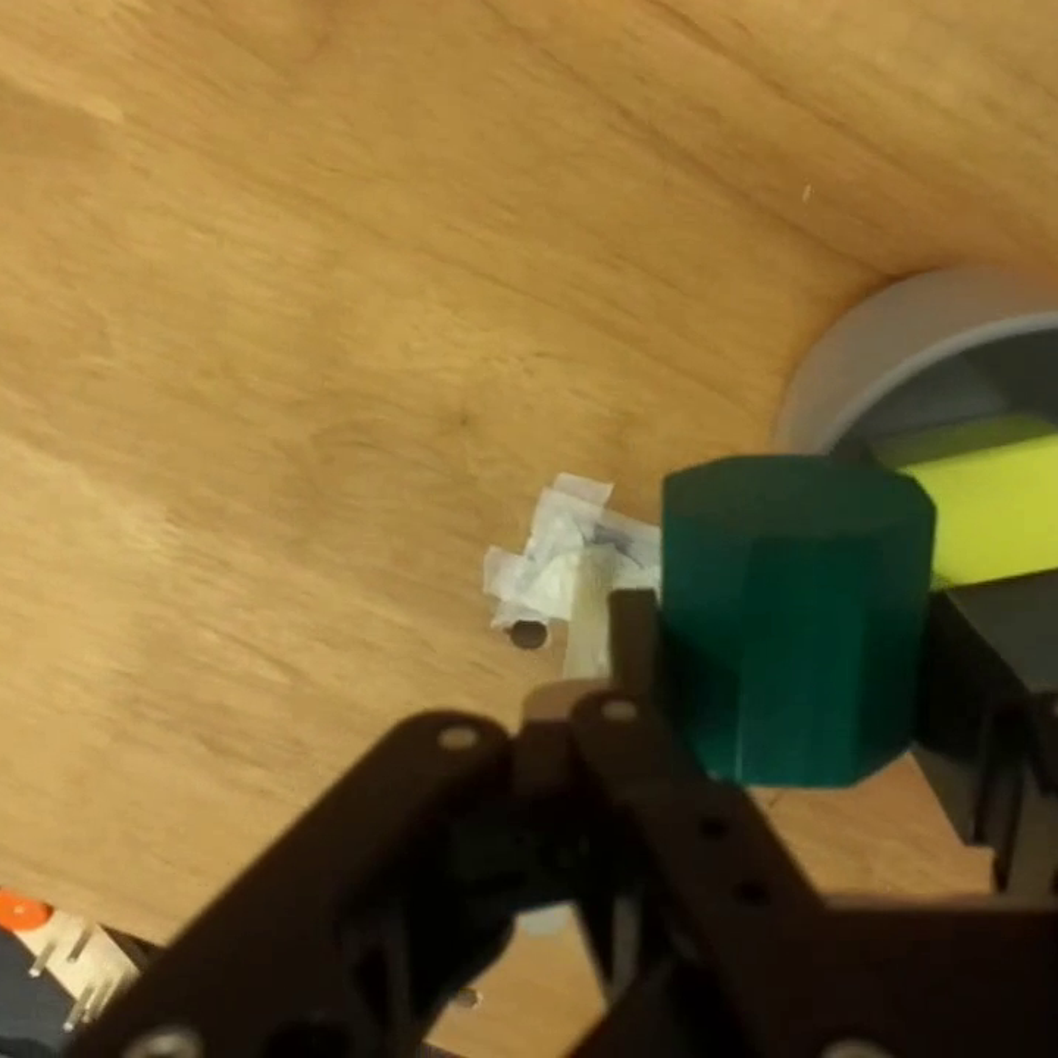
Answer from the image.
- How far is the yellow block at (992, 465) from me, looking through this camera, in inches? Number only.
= 7.4
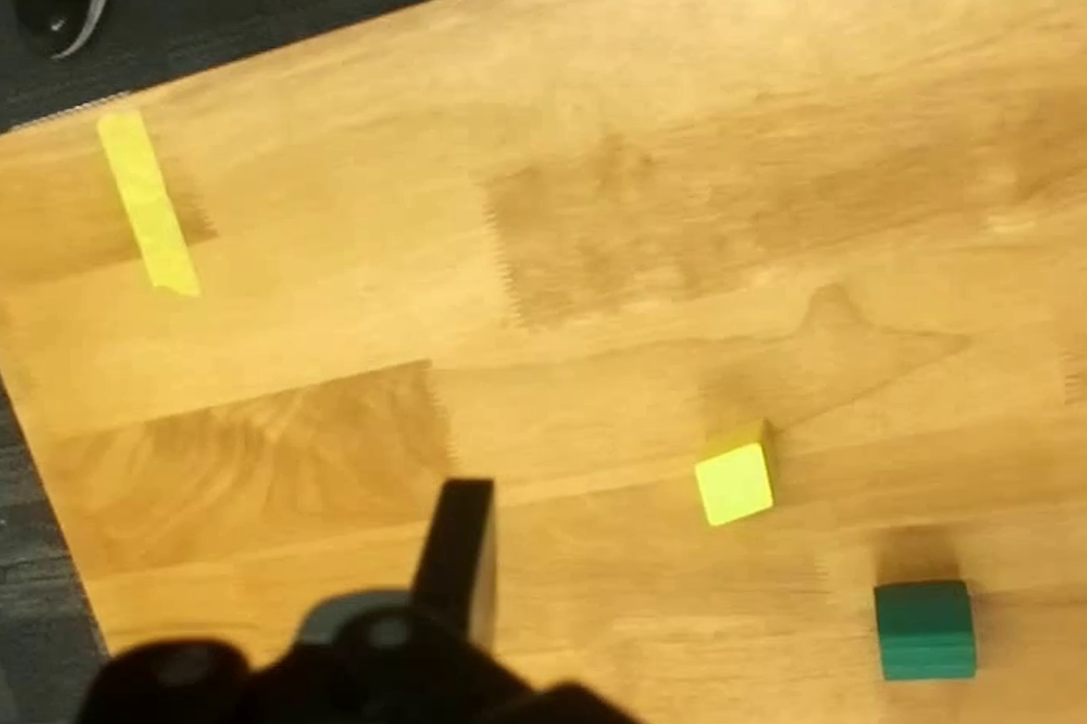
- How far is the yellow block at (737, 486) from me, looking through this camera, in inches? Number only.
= 18.6
